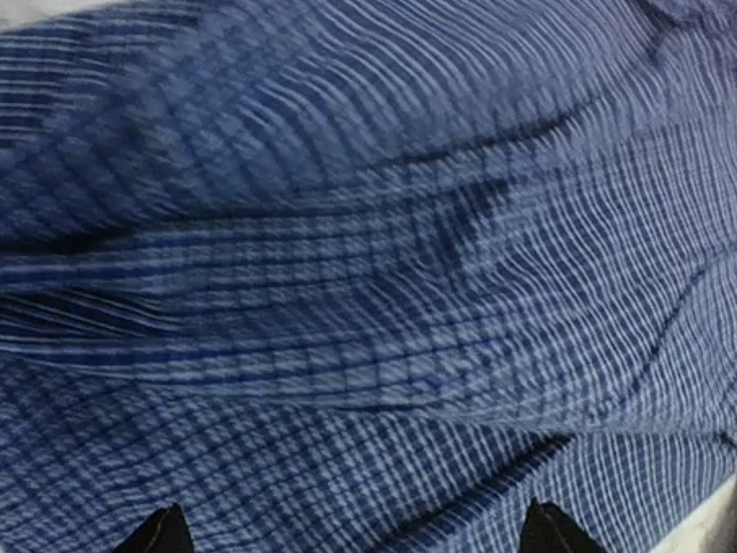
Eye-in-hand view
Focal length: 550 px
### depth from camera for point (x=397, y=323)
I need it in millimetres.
approx. 165 mm

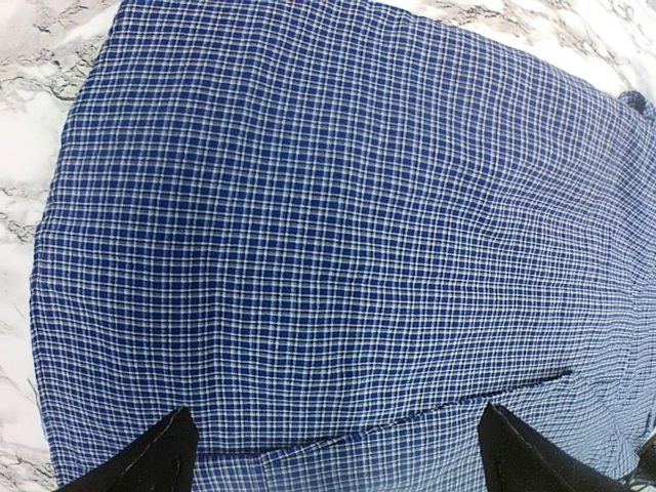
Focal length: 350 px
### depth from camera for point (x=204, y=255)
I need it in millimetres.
approx. 156 mm

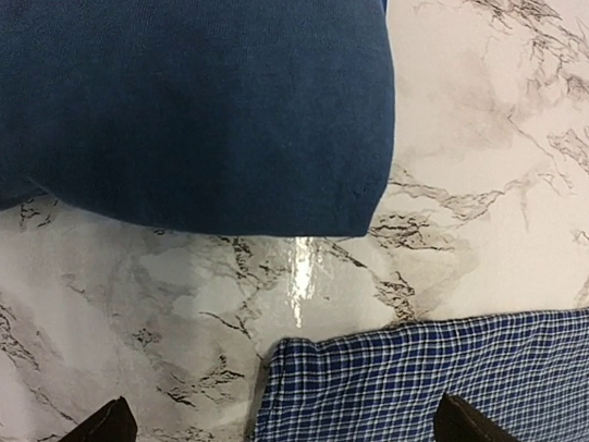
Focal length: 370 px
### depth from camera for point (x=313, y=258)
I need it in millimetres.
approx. 144 mm

